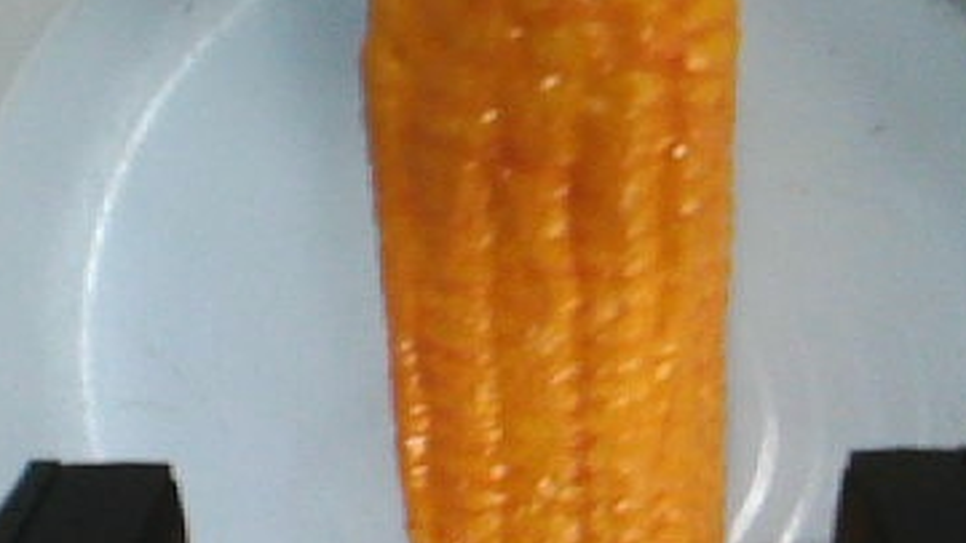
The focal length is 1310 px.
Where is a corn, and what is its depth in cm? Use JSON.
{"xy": [552, 41], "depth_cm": 14.1}
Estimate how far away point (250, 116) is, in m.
0.199
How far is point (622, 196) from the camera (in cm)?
14.5
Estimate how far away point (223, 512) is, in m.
0.214
